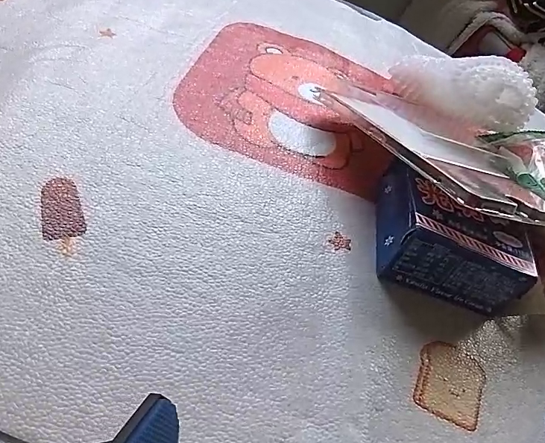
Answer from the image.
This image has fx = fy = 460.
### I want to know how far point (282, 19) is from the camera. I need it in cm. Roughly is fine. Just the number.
40

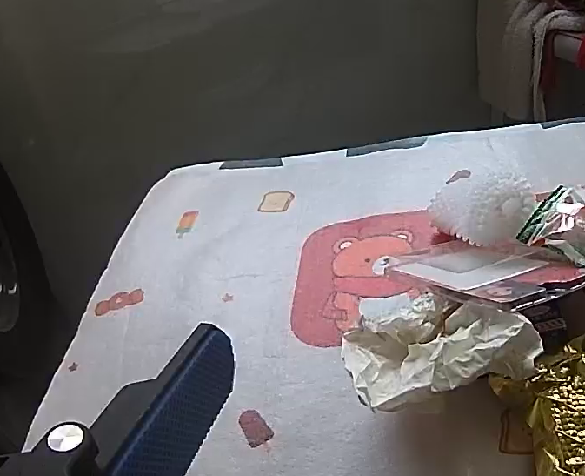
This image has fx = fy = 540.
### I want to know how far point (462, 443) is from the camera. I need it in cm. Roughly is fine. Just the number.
34

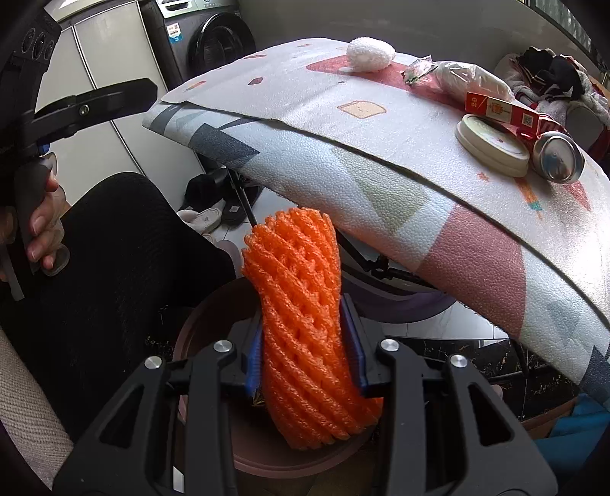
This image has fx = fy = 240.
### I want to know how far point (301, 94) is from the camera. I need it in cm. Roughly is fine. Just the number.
24

